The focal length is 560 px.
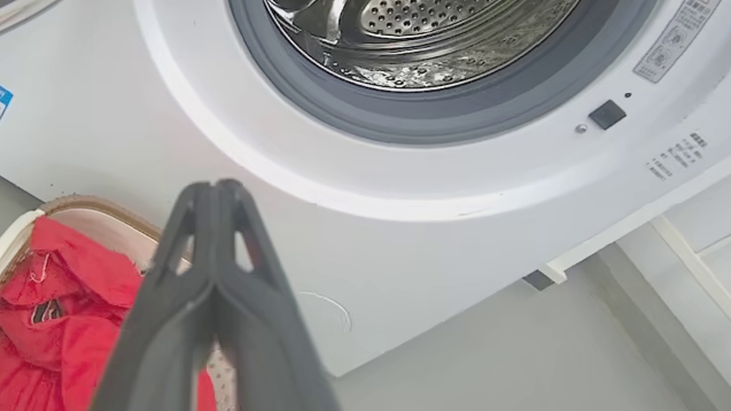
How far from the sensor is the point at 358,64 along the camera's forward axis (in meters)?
0.553

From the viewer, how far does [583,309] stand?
162.3 cm

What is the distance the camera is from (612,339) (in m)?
1.624

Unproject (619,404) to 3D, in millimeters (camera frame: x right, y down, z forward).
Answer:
(548, 437, 1413)

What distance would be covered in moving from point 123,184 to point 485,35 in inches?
15.32

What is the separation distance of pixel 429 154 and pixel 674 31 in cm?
21.8

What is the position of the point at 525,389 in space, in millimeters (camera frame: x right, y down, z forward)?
(291, 344, 1173)

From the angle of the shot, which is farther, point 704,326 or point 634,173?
point 704,326

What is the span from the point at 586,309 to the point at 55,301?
1.452m

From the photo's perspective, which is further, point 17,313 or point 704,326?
point 704,326

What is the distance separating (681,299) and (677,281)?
52mm

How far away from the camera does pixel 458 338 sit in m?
1.111

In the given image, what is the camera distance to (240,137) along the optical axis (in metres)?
0.548

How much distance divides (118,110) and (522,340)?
102.3 cm

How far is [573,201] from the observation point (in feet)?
1.911

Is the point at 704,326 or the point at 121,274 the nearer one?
the point at 121,274

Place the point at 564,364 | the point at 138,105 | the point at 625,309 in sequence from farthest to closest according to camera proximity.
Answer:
the point at 625,309 → the point at 564,364 → the point at 138,105

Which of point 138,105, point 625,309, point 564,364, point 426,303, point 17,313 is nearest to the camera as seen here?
point 17,313

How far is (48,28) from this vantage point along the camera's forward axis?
45.1cm

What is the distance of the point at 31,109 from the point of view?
0.507m

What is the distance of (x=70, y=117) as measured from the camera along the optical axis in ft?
1.685

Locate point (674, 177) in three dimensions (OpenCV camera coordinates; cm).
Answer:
(27.0, -2.7, 56.5)

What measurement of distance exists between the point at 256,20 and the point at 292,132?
11.8cm
